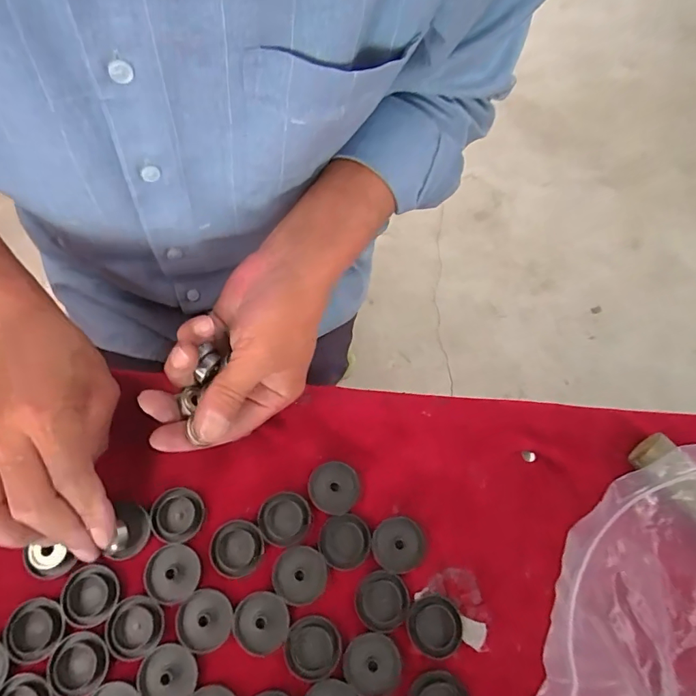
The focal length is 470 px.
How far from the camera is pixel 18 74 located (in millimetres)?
217

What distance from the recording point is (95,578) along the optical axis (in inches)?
11.23

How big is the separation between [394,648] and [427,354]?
2.842 ft

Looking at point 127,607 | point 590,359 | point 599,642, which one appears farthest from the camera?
point 590,359

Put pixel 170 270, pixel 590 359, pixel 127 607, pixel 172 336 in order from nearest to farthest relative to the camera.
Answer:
1. pixel 127 607
2. pixel 170 270
3. pixel 172 336
4. pixel 590 359

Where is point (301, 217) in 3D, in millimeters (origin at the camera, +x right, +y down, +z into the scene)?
(-30, -85, 304)

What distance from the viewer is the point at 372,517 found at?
0.306 m

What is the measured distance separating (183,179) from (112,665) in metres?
0.294

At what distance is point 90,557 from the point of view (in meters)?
0.284

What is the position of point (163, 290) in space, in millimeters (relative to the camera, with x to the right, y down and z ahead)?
(-170, -53, 428)

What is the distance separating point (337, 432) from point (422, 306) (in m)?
0.885

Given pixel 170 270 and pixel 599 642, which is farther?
pixel 170 270

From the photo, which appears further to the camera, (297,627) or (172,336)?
(172,336)

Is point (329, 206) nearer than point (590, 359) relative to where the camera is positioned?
Yes

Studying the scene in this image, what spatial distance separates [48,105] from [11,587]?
0.911ft

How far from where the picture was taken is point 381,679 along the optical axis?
10.69 inches

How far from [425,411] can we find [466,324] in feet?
2.802

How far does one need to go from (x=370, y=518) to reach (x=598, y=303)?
1.178 m

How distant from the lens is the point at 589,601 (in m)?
0.270

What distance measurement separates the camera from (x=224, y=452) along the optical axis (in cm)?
31.4

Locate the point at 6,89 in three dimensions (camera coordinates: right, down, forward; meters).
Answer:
(-0.165, -0.125, 0.225)

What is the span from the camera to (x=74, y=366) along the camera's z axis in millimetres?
286

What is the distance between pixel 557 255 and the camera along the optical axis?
4.662ft
